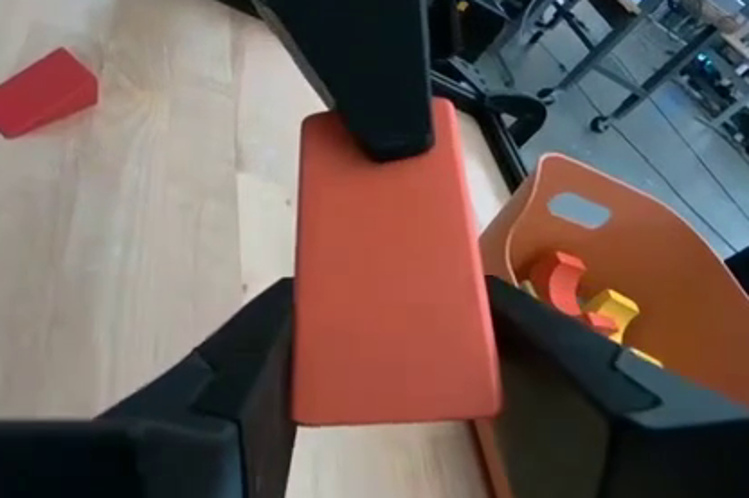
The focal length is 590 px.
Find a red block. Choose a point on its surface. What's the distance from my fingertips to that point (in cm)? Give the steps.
Where the fingertips would meet: pixel (381, 298), depth ~ 10.9 cm
Red block: pixel (51, 90), depth ~ 32.2 cm
Forward = object depth - fingertip depth = 32.2 - 10.9 = 21.3 cm
Right of the fingertips ~ -16.2 cm
Down from the fingertips ~ -7.9 cm
Straight-line distance = sqrt(forward**2 + right**2 + down**2) = sqrt(21.3**2 + (-16.2)**2 + (-7.9)**2) = 27.9 cm
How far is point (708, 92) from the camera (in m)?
5.385
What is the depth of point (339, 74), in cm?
10.2
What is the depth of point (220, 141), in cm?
39.8
